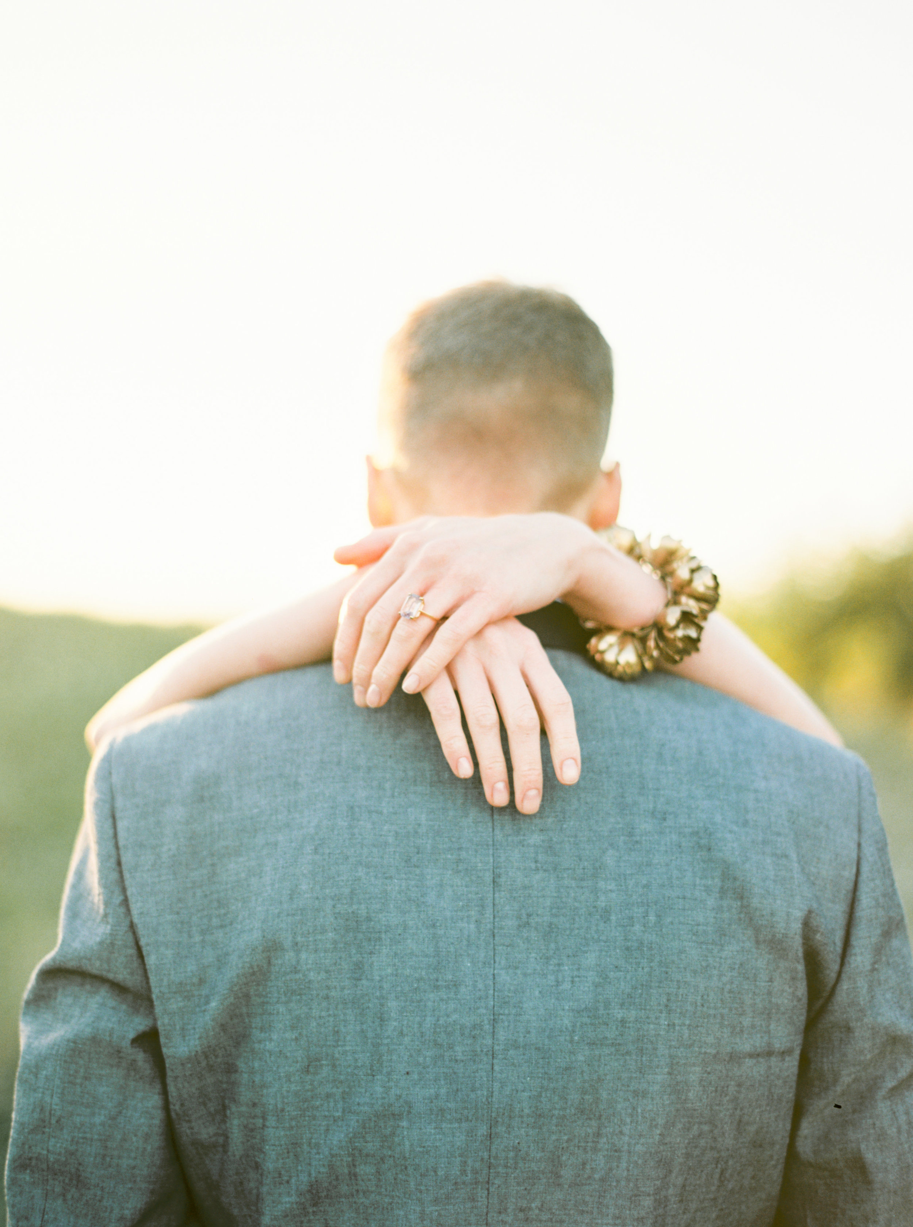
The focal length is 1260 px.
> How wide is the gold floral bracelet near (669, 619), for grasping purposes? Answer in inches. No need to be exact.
3 in.
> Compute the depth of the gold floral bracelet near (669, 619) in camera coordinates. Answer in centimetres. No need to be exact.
73 cm.
